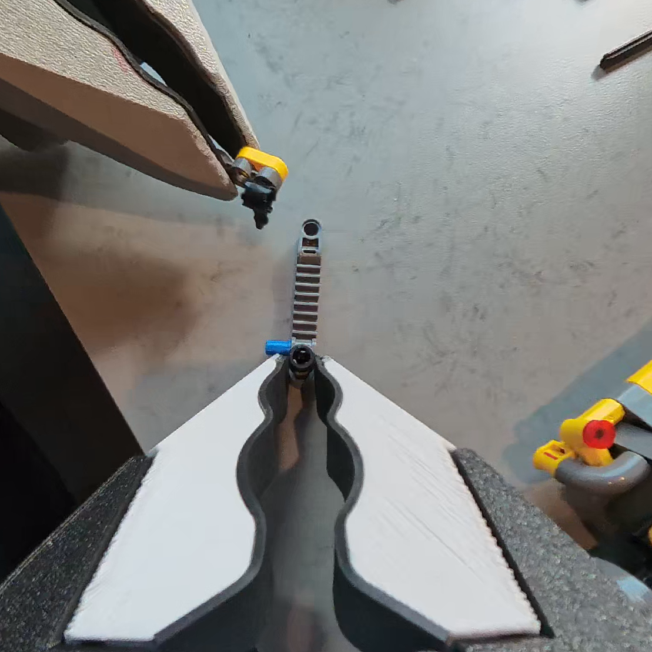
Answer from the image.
* **viewer distance to the spot at pixel x=289, y=167:** 181 millimetres
* **the spot at pixel x=178, y=237 distance from lens:** 167 millimetres
* **point-to-point distance the spot at pixel x=289, y=167–the spot at pixel x=178, y=237:** 47 millimetres
* **Distance (the spot at pixel x=141, y=233, the spot at pixel x=22, y=388):** 127 millimetres
* **nearer item, the spot at pixel x=251, y=12 vs the spot at pixel x=153, y=605:** the spot at pixel x=153, y=605
* **distant one of the spot at pixel x=42, y=307, the spot at pixel x=141, y=233:** the spot at pixel x=42, y=307
* **lens-to-spot at pixel x=22, y=388 distance:** 230 millimetres
